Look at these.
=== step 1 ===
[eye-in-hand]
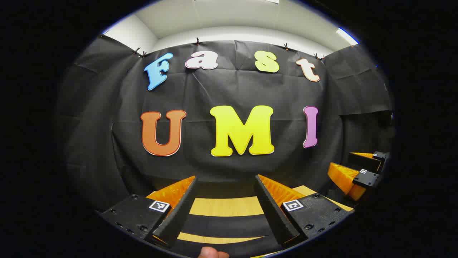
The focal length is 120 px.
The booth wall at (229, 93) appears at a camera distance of 454 millimeters.
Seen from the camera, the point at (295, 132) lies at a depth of 471 millimeters.
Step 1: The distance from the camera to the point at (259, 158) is 459 millimeters.
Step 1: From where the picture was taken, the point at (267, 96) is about 466 millimeters away.
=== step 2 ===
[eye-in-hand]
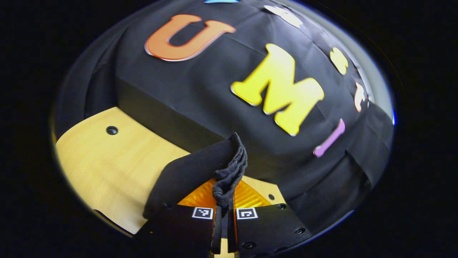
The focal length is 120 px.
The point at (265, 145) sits 439 millimeters from the camera.
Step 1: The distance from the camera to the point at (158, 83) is 438 millimeters.
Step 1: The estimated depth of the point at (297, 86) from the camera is 476 millimeters.
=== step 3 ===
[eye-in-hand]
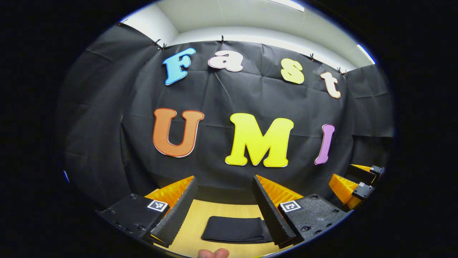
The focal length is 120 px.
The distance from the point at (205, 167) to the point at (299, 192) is 515 millimeters.
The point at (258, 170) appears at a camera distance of 431 millimeters.
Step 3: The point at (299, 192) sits 444 millimeters from the camera.
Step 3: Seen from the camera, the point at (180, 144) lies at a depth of 432 millimeters.
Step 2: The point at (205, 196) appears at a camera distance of 85 millimeters.
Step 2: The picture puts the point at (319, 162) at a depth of 407 millimeters.
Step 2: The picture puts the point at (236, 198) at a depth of 83 millimeters.
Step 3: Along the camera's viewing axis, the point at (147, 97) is 451 millimeters out.
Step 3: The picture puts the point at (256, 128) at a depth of 430 millimeters.
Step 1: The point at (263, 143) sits 455 millimeters from the camera.
